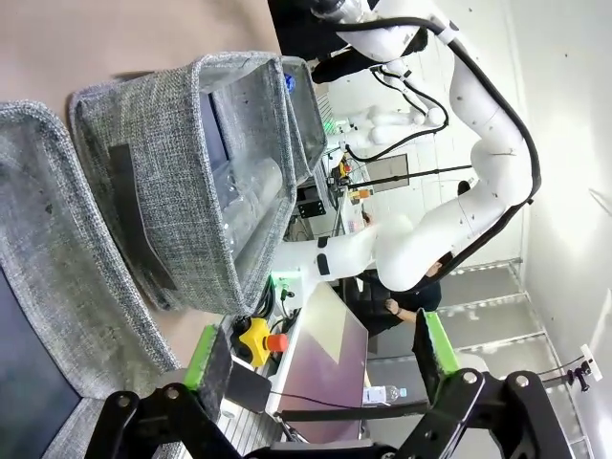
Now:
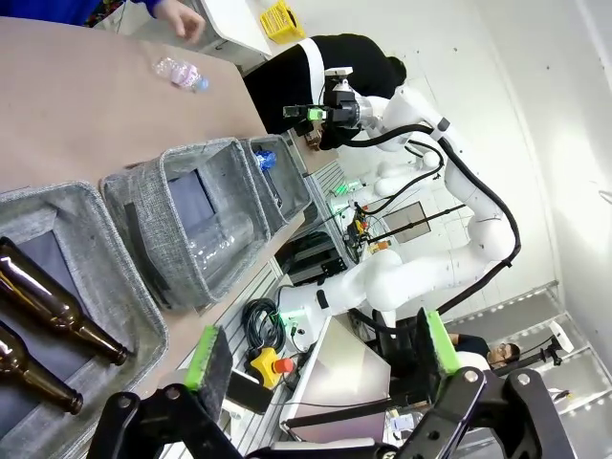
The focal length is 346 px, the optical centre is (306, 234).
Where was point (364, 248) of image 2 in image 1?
[344, 193]
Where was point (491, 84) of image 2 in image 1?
[499, 53]
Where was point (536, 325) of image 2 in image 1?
[495, 299]
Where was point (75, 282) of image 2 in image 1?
[18, 299]
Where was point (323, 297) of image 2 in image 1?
[325, 263]
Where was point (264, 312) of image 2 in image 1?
hidden
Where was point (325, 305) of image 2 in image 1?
[326, 272]
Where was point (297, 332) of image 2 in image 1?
[287, 295]
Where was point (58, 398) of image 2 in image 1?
out of view
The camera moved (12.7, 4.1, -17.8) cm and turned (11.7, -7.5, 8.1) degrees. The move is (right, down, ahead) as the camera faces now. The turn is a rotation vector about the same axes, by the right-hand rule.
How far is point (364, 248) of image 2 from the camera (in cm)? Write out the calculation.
Same point in image 1: (344, 193)
Lens distortion: small
With the camera's turn undone = (344, 193) rotated by (-11.7, 7.5, -8.1) degrees = (389, 255)
Shift in x = 389 - 364 = 25 px
Pixels from centre = 389 - 306 = 83 px
Depth = (focal length * move right - pixels from centre * move ahead) / shift = (346 * 12.7 - 83 * (-17.8)) / 25 = (4394.2 - (-1477.4)) / 25 = 5871.6 / 25 = 234.9 cm
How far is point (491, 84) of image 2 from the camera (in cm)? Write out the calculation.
Same point in image 1: (499, 53)
Lens distortion: too large to triangulate
Depth by eye ~ 293.5 cm
